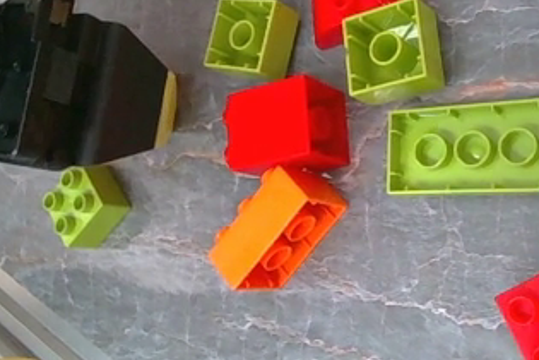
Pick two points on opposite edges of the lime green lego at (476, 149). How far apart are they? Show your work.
Real size ≈ 3.1 cm
Endpoints: (475, 104), (478, 192)
Size in pixels = sqrt((478 - 475)^2 + (192 - 104)^2) = 88 px
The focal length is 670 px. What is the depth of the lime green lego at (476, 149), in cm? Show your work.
Depth = focal length * real size / size in pixels = 670 * 3.1 / 88 = 23.6 cm
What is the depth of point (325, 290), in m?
0.269
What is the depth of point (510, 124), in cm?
23.3
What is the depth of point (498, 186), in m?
0.231
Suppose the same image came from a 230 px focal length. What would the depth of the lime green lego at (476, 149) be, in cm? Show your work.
Depth = focal length * real size / size in pixels = 230 * 3.1 / 88 = 8.1 cm
